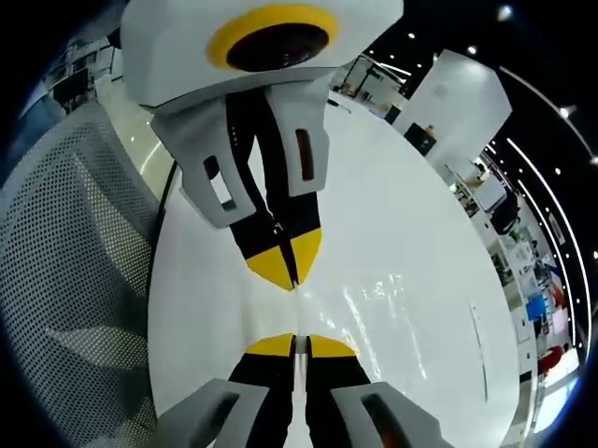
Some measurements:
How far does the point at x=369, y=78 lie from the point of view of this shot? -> Roughly 151 inches.
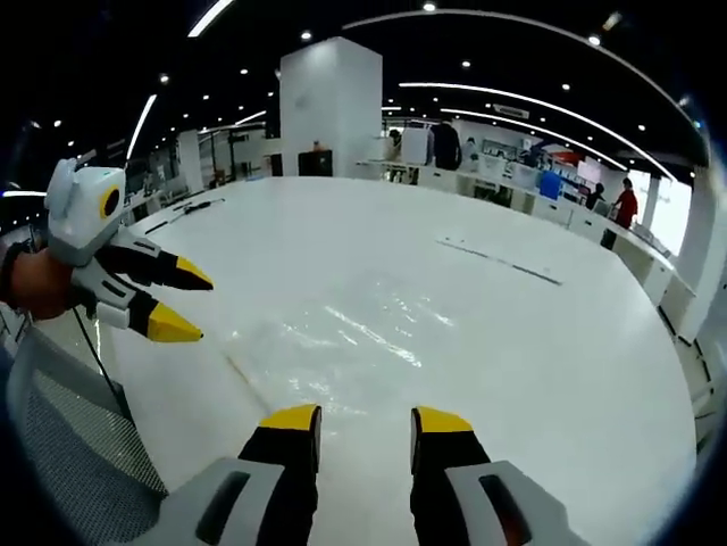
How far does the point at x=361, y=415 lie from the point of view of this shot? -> Roughly 7 inches.
